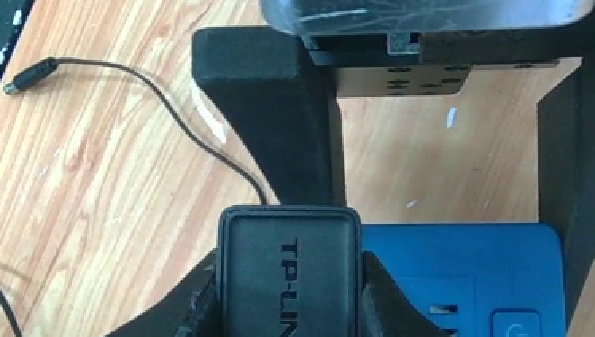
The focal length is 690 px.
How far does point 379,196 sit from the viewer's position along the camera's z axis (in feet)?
0.916

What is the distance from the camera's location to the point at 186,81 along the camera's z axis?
1.023ft

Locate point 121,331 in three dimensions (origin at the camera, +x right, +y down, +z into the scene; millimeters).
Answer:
(-26, 24, 100)

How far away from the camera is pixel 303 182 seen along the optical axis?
0.559 ft

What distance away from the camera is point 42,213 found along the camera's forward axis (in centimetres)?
32.5

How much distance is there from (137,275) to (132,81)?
0.089 m

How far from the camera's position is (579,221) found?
17.0 cm

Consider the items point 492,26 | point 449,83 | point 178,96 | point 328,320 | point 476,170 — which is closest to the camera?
point 492,26

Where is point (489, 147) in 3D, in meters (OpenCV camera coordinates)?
(0.076, -0.008, 0.269)

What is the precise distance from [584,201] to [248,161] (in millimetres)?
161

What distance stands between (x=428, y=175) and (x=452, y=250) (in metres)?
0.096

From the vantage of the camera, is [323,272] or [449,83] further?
[449,83]

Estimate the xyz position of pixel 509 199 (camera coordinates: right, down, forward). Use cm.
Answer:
(8.3, 1.2, 26.4)

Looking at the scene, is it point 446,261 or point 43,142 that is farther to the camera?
point 43,142

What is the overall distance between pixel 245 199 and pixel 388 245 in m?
0.120

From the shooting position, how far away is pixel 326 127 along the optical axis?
0.559ft

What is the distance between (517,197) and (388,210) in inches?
2.00

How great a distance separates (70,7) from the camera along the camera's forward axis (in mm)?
336

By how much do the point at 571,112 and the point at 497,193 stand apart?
0.099 metres

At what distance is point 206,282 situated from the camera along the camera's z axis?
12.4 cm

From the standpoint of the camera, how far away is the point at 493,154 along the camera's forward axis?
0.879 feet

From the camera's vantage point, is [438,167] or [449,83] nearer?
[449,83]

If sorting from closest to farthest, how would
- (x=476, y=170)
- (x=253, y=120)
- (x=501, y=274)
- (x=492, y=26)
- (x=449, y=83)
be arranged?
1. (x=492, y=26)
2. (x=253, y=120)
3. (x=501, y=274)
4. (x=449, y=83)
5. (x=476, y=170)
